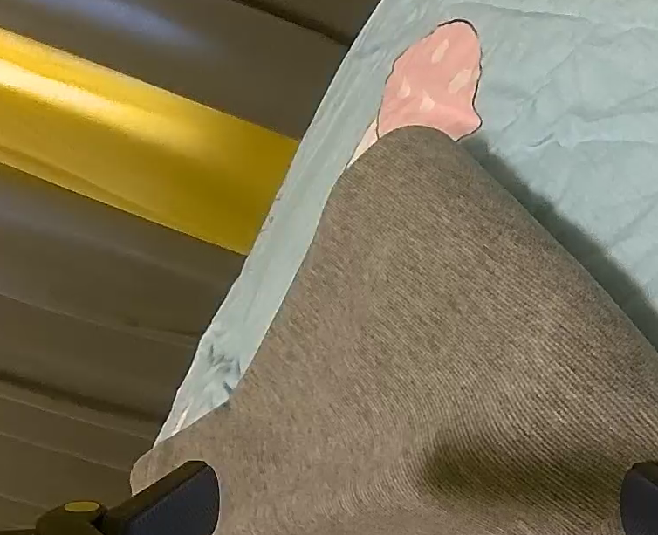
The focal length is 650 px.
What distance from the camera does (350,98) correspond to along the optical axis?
50.5 cm

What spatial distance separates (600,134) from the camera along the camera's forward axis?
0.739 feet

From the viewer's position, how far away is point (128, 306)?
136.7 cm

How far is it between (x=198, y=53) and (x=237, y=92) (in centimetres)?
10.9

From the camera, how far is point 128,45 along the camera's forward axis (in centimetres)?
113.4

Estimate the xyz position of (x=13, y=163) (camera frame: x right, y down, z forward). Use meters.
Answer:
(-0.655, -0.219, 1.219)

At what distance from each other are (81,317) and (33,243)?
0.19 metres

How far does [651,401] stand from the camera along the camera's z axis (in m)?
0.13

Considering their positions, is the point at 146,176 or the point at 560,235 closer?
the point at 560,235

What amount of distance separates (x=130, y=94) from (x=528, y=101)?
1.06m

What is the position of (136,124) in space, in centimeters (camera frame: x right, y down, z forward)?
(-38.0, -28.0, 121.4)

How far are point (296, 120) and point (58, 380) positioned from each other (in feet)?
2.59

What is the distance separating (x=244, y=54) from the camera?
117.4 centimetres

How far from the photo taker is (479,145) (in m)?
0.30

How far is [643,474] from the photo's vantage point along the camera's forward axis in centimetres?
10.8

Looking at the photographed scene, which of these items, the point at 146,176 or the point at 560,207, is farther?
the point at 146,176

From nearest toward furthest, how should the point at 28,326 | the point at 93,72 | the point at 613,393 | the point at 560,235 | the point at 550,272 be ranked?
the point at 613,393 < the point at 550,272 < the point at 560,235 < the point at 93,72 < the point at 28,326

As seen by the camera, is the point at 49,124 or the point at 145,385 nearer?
the point at 49,124

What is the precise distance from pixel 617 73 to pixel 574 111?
0.02 meters

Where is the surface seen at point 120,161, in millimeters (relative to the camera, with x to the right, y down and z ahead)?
(-421, -213, 1250)

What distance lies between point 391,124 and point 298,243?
0.415 ft

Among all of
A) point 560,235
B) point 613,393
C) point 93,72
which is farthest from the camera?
point 93,72

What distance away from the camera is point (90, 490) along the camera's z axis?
4.879ft
